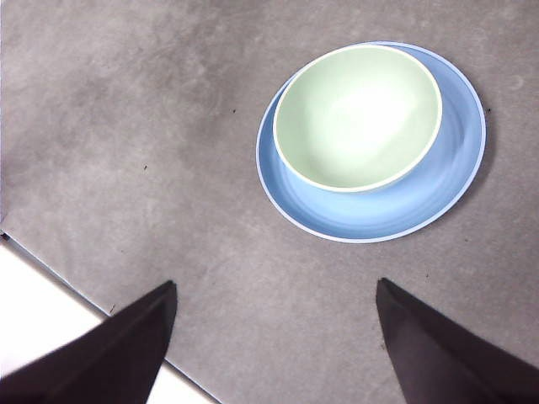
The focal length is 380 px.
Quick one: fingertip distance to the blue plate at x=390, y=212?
Estimated at 23.1 centimetres.
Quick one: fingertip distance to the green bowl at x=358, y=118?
Estimated at 28.7 centimetres.
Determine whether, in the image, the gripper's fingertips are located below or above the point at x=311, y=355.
In the image, the gripper's fingertips are above the point at x=311, y=355.
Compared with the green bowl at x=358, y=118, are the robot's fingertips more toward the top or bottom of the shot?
The robot's fingertips are nearer the bottom of the shot than the green bowl at x=358, y=118.
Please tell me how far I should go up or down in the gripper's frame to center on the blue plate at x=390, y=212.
You'd move 5.7 centimetres down.
